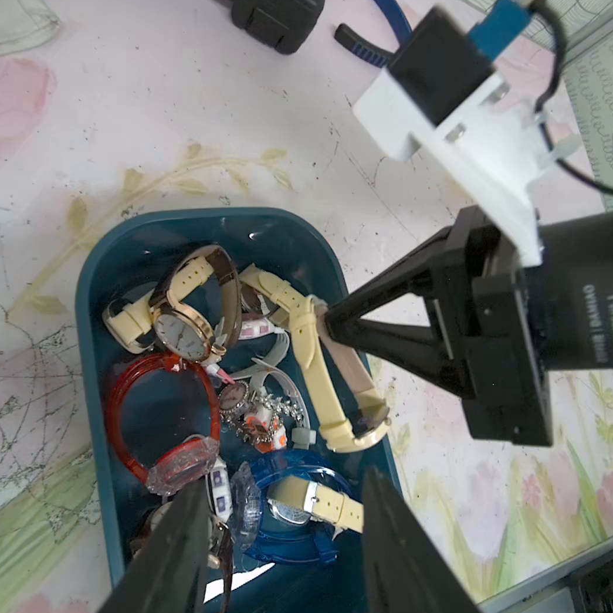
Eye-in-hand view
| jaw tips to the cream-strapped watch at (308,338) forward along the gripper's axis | 0.11 m |
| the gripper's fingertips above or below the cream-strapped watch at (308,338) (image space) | below |
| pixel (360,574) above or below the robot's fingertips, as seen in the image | below |
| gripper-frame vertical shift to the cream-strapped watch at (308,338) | 0.03 m down |
